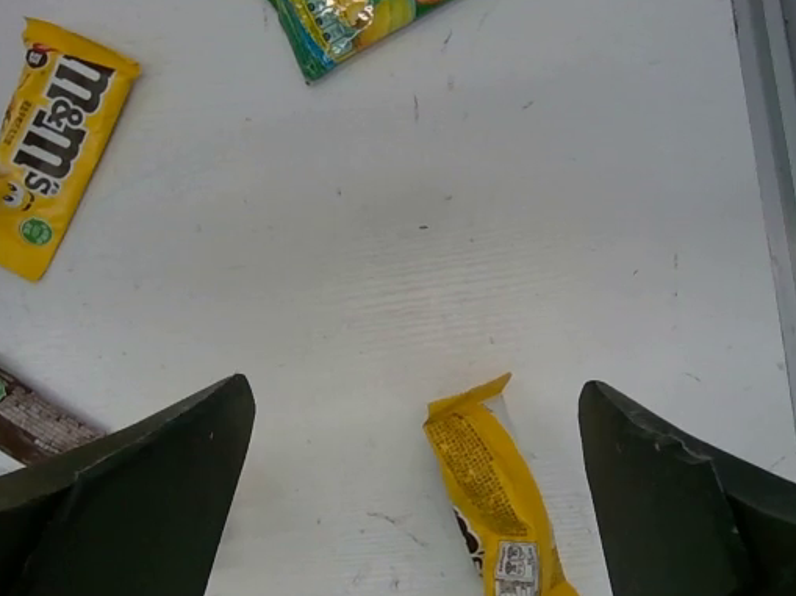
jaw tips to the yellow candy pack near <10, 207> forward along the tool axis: 17.8 cm
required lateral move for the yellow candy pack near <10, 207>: Left
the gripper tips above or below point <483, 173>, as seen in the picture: Below
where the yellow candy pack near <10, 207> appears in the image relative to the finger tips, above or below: Above
